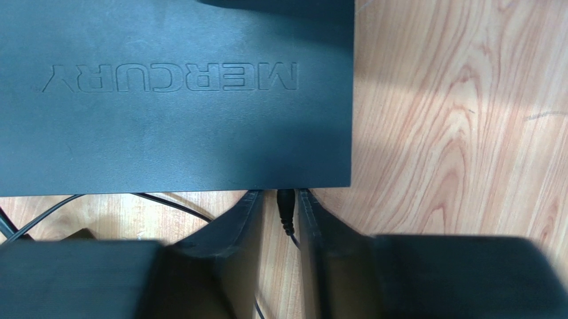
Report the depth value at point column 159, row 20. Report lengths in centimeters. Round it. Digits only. 11
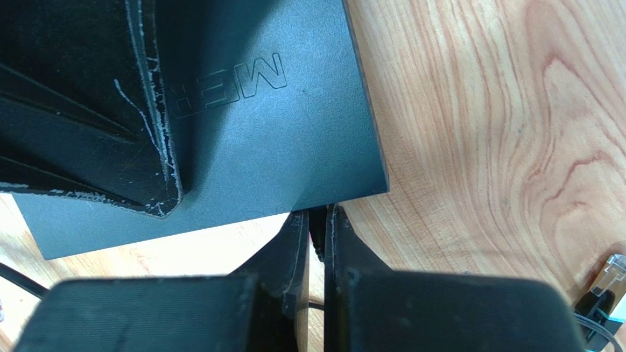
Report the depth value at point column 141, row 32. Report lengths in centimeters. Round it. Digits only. 9
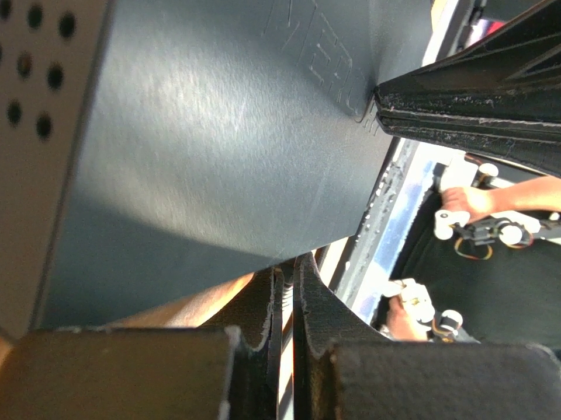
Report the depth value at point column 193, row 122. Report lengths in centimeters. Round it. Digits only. 6
